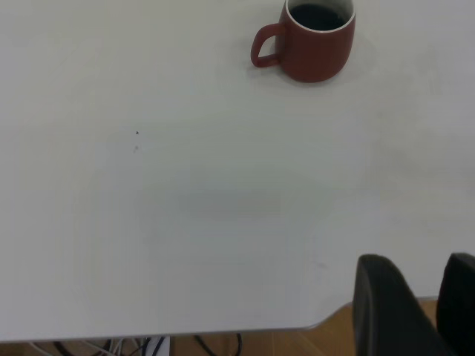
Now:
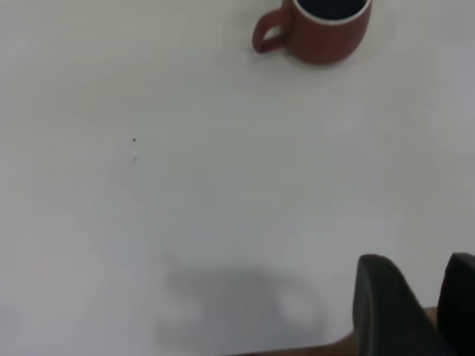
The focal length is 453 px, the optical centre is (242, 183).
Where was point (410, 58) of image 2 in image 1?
[390, 83]
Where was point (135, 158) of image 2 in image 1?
[134, 147]
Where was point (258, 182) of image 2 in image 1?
[249, 175]
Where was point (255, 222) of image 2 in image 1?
[244, 209]
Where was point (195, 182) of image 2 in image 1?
[189, 171]
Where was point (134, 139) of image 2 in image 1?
[137, 133]
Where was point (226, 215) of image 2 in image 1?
[216, 201]
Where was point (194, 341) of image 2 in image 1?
[173, 318]
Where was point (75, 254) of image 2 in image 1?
[64, 228]
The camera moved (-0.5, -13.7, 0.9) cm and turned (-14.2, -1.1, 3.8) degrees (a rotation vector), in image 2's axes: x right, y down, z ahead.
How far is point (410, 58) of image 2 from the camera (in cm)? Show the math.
In image 1: (390, 83)
Lens distortion: small
Without the rotation = (390, 83) rotated by (14.2, 1.1, -3.8) degrees = (403, -57)
Parallax in y = -57 - 58 = -115 px
Pixels from centre = -57 - 183 = -240 px
Depth = (focal length × move down - pixels from centre × move ahead) / parallax = (453 × (-13.7) - (-240) × 0.9) / (-115) = (-6206.1 - (-216)) / (-115) = -5990.1 / (-115) = 52.1 cm
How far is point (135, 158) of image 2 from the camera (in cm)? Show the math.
In image 1: (134, 147)
Lens distortion: small
Without the rotation = (134, 147) rotated by (14.2, 1.1, -3.8) degrees = (132, 37)
Parallax in y = 37 - 158 = -121 px
Pixels from centre = 37 - 183 = -146 px
Depth = (focal length × move down - pixels from centre × move ahead) / parallax = (453 × (-13.7) - (-146) × 0.9) / (-121) = (-6206.1 - (-131.4)) / (-121) = -6074.7 / (-121) = 50.2 cm
